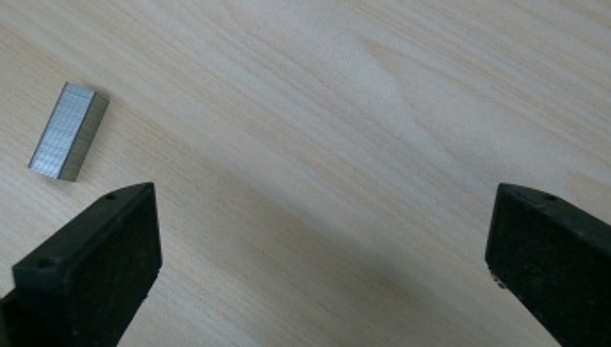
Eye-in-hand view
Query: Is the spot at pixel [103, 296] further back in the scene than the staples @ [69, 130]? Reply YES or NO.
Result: NO.
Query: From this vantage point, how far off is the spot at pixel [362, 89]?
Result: 5.7 inches.
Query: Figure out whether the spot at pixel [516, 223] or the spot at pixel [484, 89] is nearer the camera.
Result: The spot at pixel [516, 223].
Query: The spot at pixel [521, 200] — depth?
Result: 3.3 inches.
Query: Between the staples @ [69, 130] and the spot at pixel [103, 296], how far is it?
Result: 3.5 inches.
